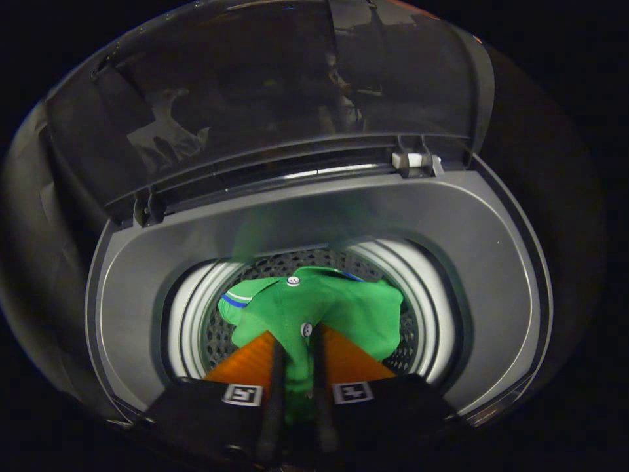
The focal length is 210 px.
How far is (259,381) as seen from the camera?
0.243 ft

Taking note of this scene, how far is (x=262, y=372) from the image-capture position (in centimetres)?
8.2

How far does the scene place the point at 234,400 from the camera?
0.053 meters

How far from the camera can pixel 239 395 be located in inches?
2.25

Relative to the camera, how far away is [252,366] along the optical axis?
0.283ft

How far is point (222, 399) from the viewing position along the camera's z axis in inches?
2.07

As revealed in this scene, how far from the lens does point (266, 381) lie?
0.075m
